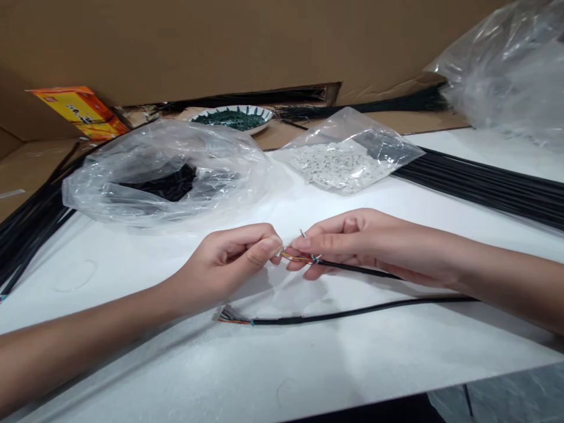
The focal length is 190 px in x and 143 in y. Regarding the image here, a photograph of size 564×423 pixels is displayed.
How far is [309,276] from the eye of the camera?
13.3 centimetres

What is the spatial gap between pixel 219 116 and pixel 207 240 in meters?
0.454

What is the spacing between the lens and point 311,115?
42.0 centimetres

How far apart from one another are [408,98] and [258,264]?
1.899 ft

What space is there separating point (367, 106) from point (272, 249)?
0.534m

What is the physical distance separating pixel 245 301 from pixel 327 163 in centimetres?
26.0

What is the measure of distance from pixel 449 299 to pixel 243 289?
0.189 m

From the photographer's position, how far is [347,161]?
0.276 metres

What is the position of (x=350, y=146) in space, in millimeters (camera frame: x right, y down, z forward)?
(111, -139, 296)

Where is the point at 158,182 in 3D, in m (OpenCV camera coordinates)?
(-0.179, -0.056, 0.280)

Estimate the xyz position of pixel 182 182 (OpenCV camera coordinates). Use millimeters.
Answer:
(-151, -58, 293)

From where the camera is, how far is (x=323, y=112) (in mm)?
429

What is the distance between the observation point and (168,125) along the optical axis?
0.772 feet

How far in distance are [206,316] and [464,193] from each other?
0.347 meters

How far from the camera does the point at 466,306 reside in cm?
15.0

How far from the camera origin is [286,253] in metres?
0.141

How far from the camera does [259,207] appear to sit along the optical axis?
0.835 ft

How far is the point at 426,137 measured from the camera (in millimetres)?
344
